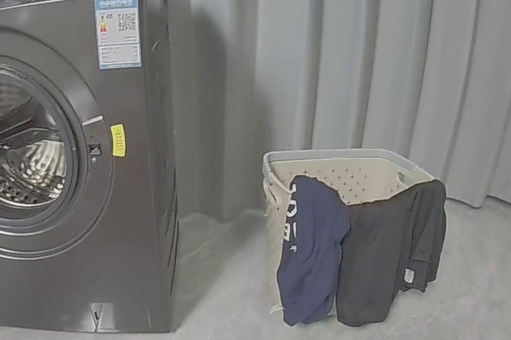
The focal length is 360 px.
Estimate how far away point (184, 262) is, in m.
1.08
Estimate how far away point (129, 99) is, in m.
0.57
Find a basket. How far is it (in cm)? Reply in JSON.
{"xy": [358, 174], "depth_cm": 95.5}
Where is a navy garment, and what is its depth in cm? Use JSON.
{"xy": [316, 215], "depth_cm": 66.1}
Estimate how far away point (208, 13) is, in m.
1.00
